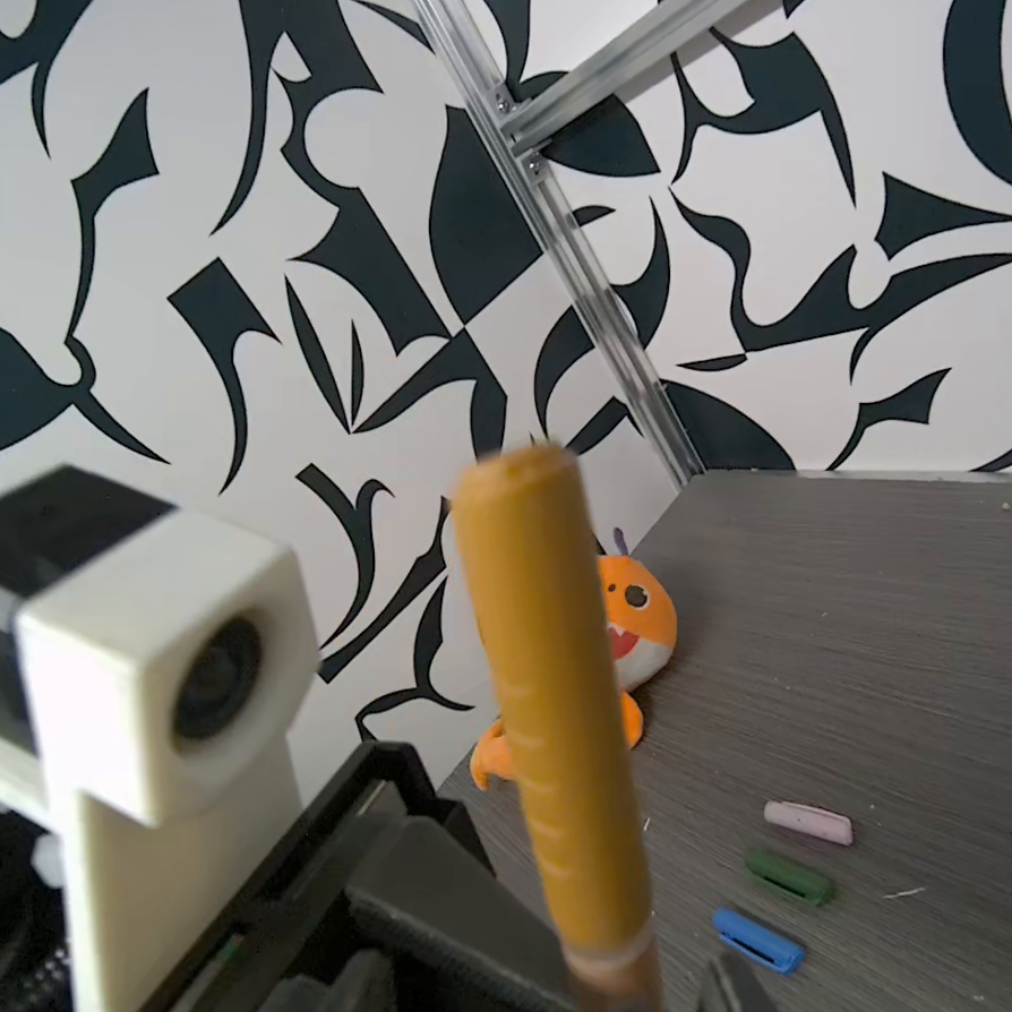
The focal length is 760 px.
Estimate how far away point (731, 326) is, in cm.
76.7
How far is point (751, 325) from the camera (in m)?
0.75
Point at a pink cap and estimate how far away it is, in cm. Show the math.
Location: (820, 822)
Endpoints: (764, 806), (853, 833)
Size in pixels = √((853 - 764)² + (833 - 806)²) = 93 px
Real size ≈ 5.6 cm
Depth = focal length × real size / size in pixels = 760 × 5.6 / 93 = 45.8 cm
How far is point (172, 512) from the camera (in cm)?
11.3
